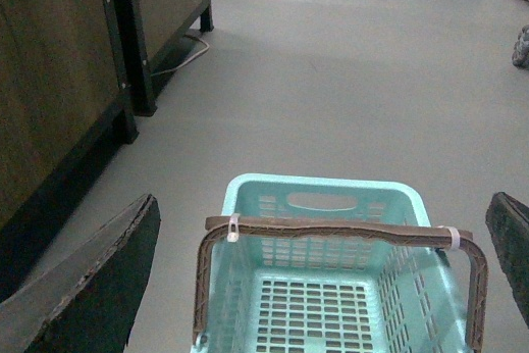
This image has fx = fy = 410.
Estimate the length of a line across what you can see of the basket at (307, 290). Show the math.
Real size ≈ 27.9 cm
Edge pixels: (198, 270), (486, 270)
Size in pixels = 486 - 198 = 288 px
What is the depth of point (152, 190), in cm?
87.0
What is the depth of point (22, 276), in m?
0.670
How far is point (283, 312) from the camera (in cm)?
64.4
